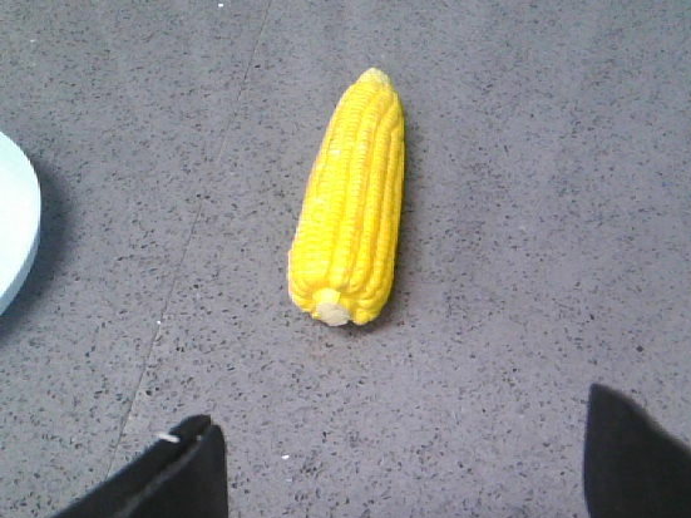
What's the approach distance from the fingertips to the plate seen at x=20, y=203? 22.8 centimetres
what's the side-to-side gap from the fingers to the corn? left 2.8 centimetres
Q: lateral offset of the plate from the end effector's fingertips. left 20.6 centimetres
